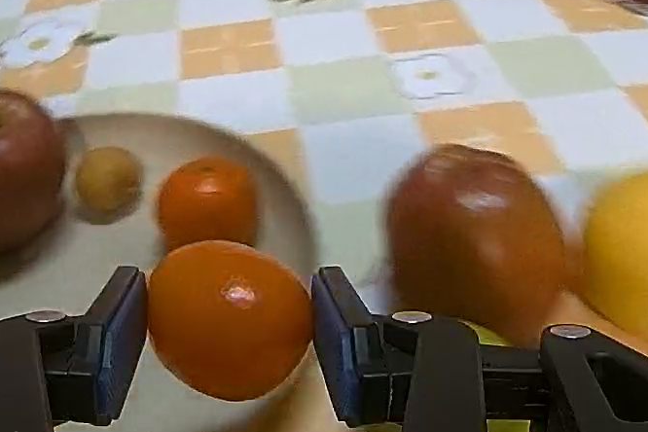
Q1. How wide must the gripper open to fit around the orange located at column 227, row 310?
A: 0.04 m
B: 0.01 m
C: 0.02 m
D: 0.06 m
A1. A

